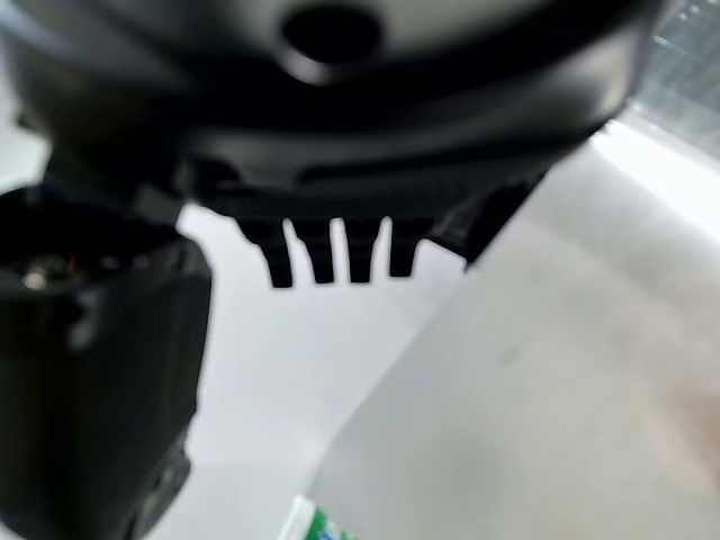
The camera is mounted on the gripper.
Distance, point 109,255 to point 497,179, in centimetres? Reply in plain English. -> Straight-line distance, point 109,255 to point 497,179: 7.4 cm.
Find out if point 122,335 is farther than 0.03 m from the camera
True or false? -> True.
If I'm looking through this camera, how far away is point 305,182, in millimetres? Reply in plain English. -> From the viewpoint of this photo, point 305,182 is 61 mm away.
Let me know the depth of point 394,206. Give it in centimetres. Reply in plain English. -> Point 394,206 is at a depth of 7.2 cm.
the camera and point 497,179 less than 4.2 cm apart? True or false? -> False.
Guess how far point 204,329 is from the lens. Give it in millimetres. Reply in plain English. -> Point 204,329 sits 86 mm from the camera.
